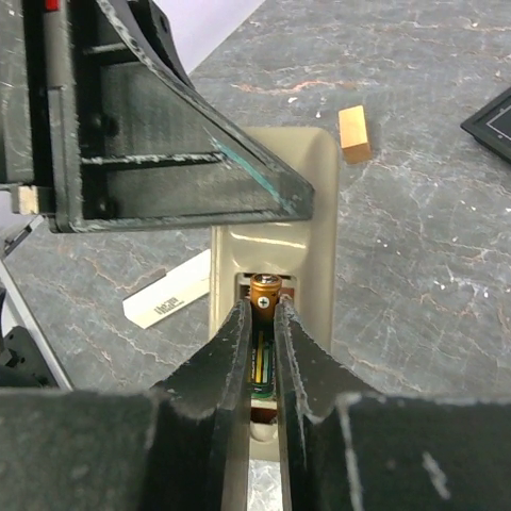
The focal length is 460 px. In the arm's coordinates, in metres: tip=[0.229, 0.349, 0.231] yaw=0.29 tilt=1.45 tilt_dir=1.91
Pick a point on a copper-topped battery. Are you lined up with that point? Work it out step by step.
Copper-topped battery: at (266, 282)
Going straight down, the gripper lands at: (264, 308)
Offset right in the picture ≈ 0.002 m
Offset up in the picture ≈ 0.008 m
Picture right, in the arm's axes = (cos(yaw), sin(yaw)) = (cos(0.29), sin(0.29)) = (0.958, 0.286)
Picture up, in the arm's axes = (-sin(yaw), cos(yaw)) = (-0.286, 0.958)
Move = offset right * picture right + offset up * picture up = 0.002 * (0.958, 0.286) + 0.008 * (-0.286, 0.958) = (0.000, 0.008) m
Goal = tip + move = (0.229, 0.349) + (0.000, 0.008) = (0.229, 0.357) m
Distance to move = sqrt(0.000^2 + 0.008^2) = 0.008 m
Lined up (within 0.02 m)? 0.008 < 0.02, so yes
